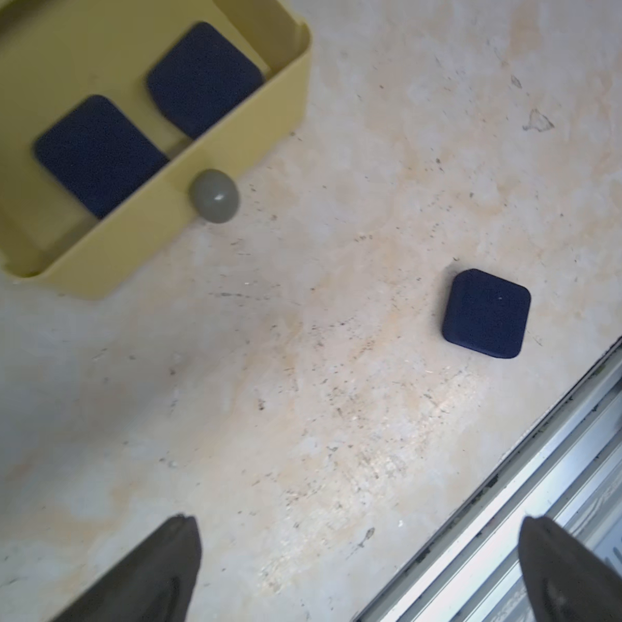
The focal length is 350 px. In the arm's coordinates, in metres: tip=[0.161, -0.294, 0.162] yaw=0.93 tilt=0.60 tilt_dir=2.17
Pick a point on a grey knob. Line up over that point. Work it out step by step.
Grey knob: pixel (213, 193)
Going straight down, the gripper lands at: (299, 428)
Error right in the picture ≈ -0.056 m
Error up in the picture ≈ 0.133 m
Picture right, in the arm's axes = (cos(yaw), sin(yaw)) = (cos(0.93), sin(0.93)) = (0.598, 0.802)
Picture up, in the arm's axes = (-sin(yaw), cos(yaw)) = (-0.802, 0.598)
Move = error right · picture right + error up · picture up = -0.056 · (0.598, 0.802) + 0.133 · (-0.802, 0.598) = (-0.140, 0.035) m
Target = tip + move = (0.161, -0.294) + (-0.140, 0.035) = (0.021, -0.259) m
Length of the move = √((-0.140)² + 0.035²) = 0.144 m
Lined up to begin with (within 0.02 m)? 0.144 ≥ 0.02, so no
